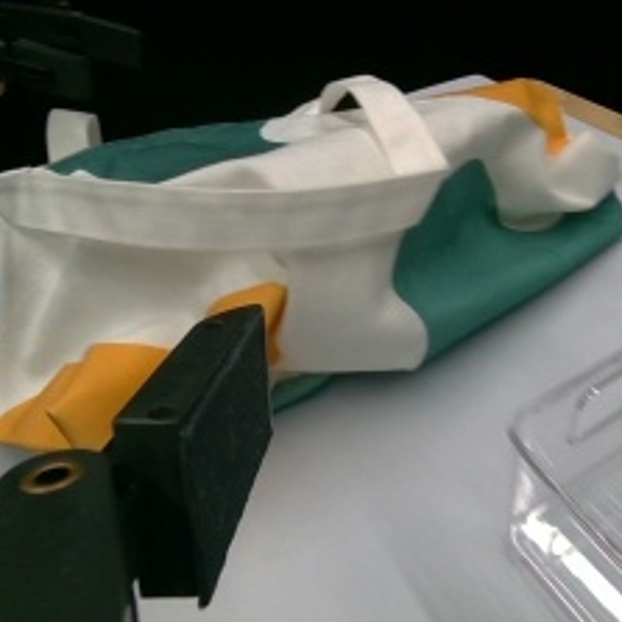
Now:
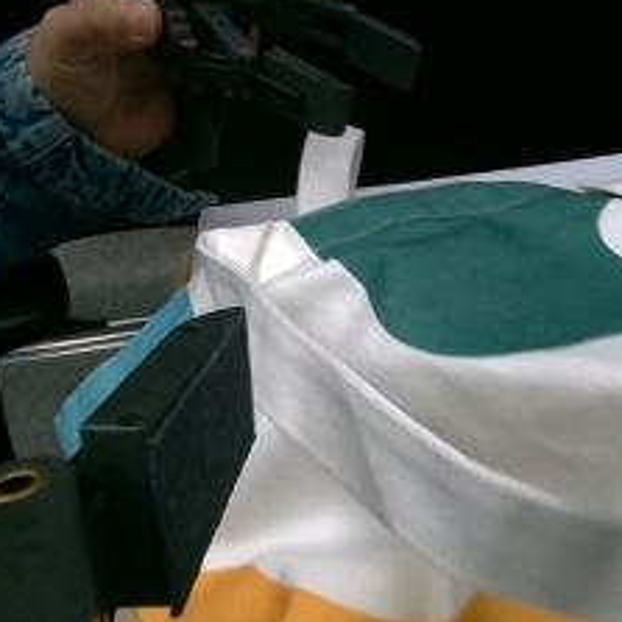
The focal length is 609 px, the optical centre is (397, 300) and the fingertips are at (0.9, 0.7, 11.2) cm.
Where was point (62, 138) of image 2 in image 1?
out of view
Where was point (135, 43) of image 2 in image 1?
out of view
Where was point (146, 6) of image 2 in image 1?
out of view
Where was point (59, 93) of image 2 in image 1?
out of view
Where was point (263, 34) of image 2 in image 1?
[8, 36]
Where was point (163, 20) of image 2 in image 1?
out of view
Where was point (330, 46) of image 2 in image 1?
[68, 45]
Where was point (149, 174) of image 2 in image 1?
out of view
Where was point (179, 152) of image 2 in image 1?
out of view
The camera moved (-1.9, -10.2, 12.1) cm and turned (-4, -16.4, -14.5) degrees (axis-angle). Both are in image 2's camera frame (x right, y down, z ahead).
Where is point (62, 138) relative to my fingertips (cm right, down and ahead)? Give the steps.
Same point in image 1: out of view, so can't triangulate
Depth ~ 29.3 cm
Right of the camera ~ -16.3 cm
Down from the camera ~ -7.9 cm
From the fingertips = (right, down, depth) - fingertips = (-16.3, -7.9, 29.3) - (0.9, 0.7, 11.2) = (-17.2, -8.6, 18.1) cm
Would closing now pinch that exact spot? no
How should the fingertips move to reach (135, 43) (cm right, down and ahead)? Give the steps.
Same point in image 1: out of view, so can't triangulate
Depth ~ 25.5 cm
Right of the camera ~ -11.1 cm
Down from the camera ~ -10.9 cm
From the fingertips = (right, down, depth) - fingertips = (-11.1, -10.9, 25.5) - (0.9, 0.7, 11.2) = (-12.0, -11.6, 14.3) cm
Would closing now pinch that exact spot? no
